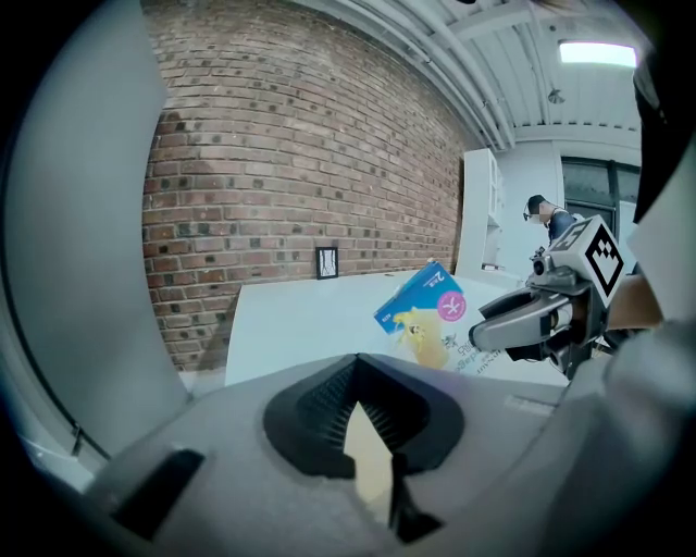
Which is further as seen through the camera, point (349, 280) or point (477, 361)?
point (349, 280)

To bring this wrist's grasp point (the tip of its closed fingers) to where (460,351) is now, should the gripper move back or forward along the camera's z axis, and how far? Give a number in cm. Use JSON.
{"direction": "forward", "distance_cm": 3.2}

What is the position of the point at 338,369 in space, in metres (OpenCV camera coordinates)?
(-0.009, 0.060, 0.094)

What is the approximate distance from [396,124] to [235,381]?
138.6 centimetres

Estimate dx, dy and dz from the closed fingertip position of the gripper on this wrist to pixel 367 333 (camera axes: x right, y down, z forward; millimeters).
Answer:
(24, 82, 251)

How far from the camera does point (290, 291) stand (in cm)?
60.3

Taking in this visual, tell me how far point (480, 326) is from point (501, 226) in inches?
95.71

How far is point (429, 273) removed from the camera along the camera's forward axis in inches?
6.09

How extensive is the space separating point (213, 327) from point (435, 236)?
159.2cm

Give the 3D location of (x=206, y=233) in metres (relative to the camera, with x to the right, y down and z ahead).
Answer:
(-0.557, -0.156, 0.489)

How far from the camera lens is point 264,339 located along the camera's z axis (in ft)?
0.994

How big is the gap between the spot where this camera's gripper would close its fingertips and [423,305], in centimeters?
7.9

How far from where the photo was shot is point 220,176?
0.466 m

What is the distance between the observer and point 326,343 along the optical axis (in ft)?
1.040

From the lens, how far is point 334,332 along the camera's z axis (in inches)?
14.13

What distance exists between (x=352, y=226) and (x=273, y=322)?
0.627m

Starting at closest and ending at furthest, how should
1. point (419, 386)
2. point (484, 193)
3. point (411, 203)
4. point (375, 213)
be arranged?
point (419, 386) → point (375, 213) → point (411, 203) → point (484, 193)

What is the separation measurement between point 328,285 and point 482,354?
612 millimetres

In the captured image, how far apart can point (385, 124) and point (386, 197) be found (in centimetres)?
47.8

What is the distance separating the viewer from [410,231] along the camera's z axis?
1.098 meters

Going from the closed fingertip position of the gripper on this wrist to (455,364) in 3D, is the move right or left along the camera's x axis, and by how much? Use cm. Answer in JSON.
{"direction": "right", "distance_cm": 9.9}

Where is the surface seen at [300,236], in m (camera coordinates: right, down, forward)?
(-0.234, -0.170, 0.704)

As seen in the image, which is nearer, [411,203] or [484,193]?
[411,203]

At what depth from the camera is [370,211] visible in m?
0.878

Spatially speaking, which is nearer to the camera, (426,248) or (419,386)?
(419,386)

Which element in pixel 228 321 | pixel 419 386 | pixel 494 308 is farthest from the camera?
pixel 228 321

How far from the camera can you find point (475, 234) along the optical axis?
1303mm
